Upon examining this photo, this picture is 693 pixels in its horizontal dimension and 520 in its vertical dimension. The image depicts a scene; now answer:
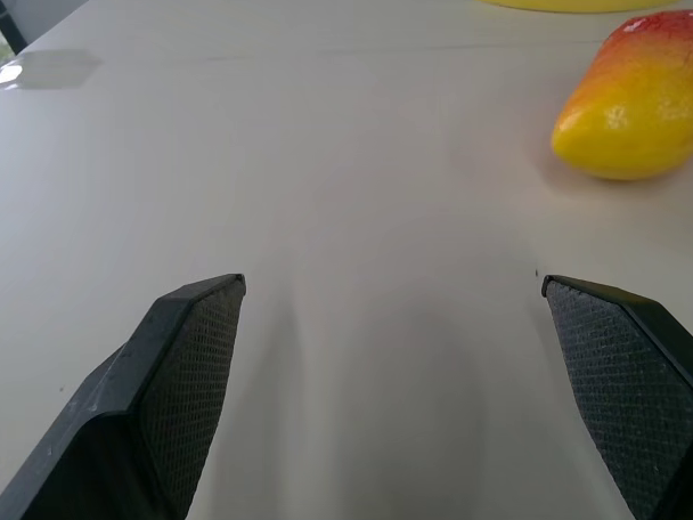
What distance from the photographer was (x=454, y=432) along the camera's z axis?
10.4 cm

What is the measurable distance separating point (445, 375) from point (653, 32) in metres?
0.146

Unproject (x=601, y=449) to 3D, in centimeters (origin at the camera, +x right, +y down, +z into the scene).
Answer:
(4.5, 3.4, 7.8)

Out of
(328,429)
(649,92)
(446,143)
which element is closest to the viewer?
(328,429)

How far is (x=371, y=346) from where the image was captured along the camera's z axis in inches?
4.87

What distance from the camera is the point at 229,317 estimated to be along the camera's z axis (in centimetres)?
9.9

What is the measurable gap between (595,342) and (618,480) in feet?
0.075

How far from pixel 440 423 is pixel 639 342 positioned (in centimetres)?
5.2

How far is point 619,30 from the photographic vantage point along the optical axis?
172mm

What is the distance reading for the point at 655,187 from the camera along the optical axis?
6.54 inches

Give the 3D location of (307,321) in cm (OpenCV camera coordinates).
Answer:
(-1.1, 1.8, 13.2)

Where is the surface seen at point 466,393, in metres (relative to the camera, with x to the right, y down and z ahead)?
(0.029, 0.033, 0.109)

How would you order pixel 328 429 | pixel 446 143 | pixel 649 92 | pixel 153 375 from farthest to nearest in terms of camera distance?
pixel 446 143, pixel 649 92, pixel 328 429, pixel 153 375

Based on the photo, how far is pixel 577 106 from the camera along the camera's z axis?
0.155m

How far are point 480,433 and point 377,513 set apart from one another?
2.9cm

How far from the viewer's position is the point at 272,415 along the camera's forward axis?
112 mm

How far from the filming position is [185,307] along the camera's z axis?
7.5 cm

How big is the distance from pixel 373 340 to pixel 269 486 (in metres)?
0.045

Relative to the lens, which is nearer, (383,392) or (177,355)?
(177,355)

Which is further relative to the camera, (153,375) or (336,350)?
(336,350)

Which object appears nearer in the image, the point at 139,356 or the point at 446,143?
the point at 139,356

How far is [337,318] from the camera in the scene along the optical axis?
132mm
